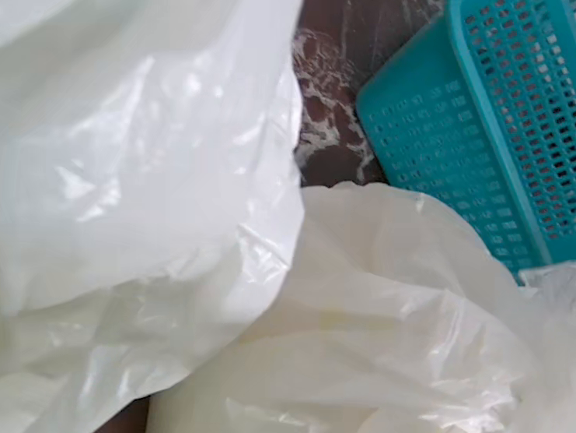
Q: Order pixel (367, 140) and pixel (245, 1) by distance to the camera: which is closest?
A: pixel (245, 1)
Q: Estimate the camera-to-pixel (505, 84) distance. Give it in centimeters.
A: 60.7 cm
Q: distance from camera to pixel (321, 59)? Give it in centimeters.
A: 44.4 cm
